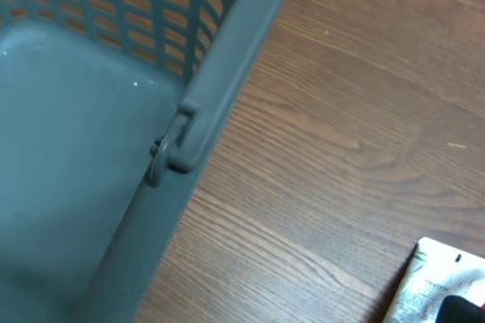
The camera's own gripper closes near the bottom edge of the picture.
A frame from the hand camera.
* **the basket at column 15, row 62 axial distance ahead of gripper (centimetres):** 35
* **the basket lateral side vs the fingertips:** left
